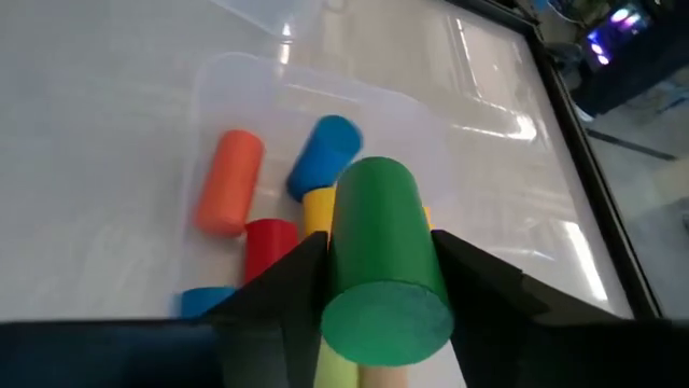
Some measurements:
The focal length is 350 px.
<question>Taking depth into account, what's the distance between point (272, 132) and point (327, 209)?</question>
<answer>around 8.9 cm</answer>
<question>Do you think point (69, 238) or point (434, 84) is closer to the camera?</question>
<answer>point (69, 238)</answer>
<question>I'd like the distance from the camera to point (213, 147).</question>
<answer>around 24.1 cm</answer>
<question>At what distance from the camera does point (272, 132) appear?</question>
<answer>around 26.6 cm</answer>
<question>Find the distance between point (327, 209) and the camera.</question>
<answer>around 21.4 cm</answer>
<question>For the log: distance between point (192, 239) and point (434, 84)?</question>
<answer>around 29.3 cm</answer>
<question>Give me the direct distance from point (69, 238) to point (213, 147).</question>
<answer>around 9.8 cm</answer>
